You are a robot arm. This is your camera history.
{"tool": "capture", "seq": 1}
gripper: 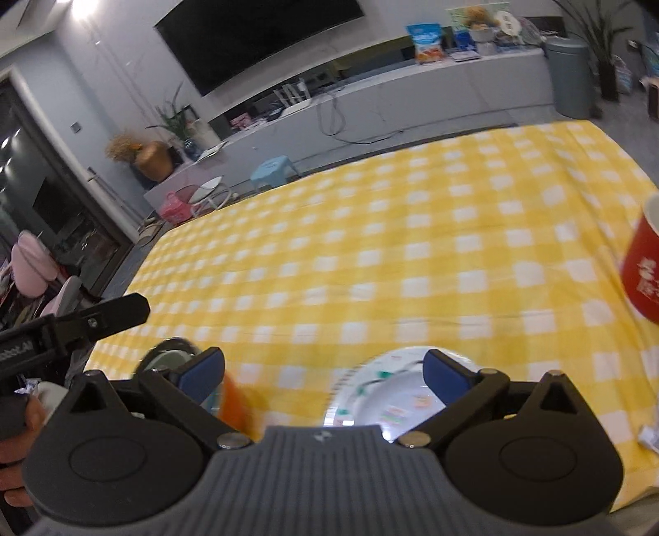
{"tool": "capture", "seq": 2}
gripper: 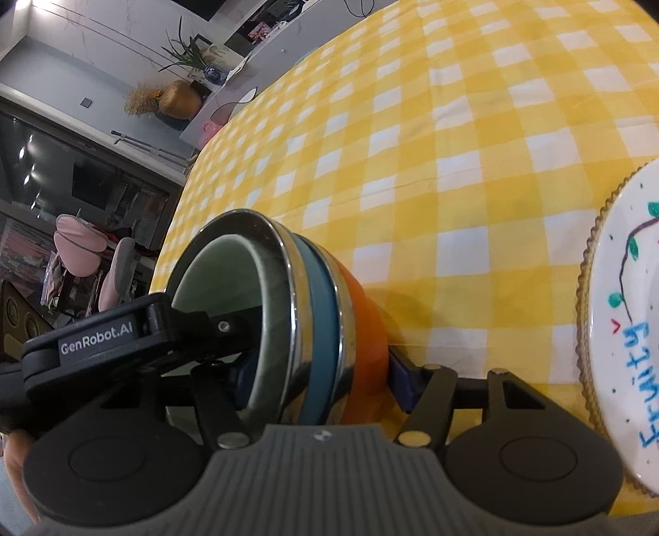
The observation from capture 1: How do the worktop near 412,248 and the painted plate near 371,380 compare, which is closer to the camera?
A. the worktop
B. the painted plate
B
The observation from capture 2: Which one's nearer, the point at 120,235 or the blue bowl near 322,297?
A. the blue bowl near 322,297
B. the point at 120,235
A
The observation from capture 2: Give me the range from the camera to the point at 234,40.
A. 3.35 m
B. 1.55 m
B
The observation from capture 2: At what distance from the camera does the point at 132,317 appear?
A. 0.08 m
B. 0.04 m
A
